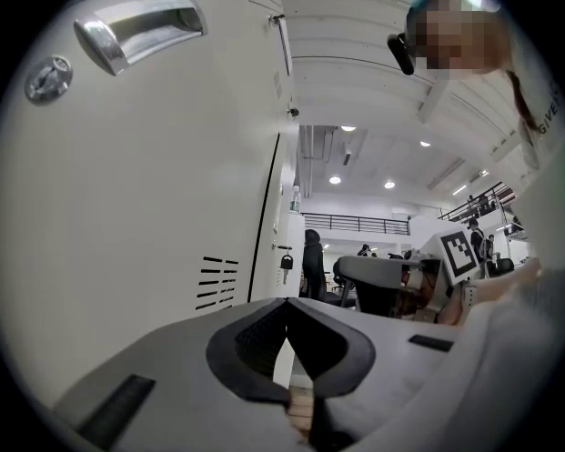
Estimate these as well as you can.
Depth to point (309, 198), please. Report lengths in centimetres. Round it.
Approximately 643 centimetres.
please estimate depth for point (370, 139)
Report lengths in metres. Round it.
Around 3.70 metres.
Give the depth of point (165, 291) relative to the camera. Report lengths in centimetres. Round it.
7 centimetres from the camera.
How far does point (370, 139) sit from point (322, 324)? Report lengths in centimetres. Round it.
I get 555 centimetres.
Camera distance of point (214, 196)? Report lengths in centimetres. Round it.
I'd say 12 centimetres.
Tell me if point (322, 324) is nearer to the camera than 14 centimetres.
Yes.
